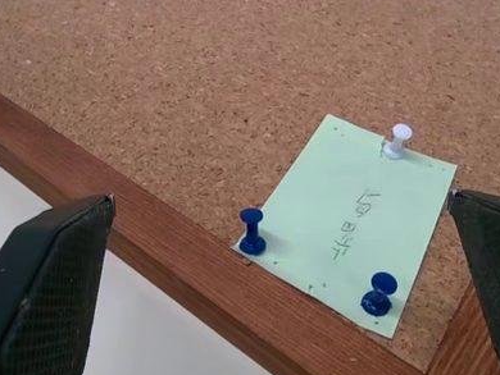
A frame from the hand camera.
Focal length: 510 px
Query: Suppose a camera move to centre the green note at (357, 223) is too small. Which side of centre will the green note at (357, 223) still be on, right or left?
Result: Right.
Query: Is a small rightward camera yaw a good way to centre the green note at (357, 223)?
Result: Yes.
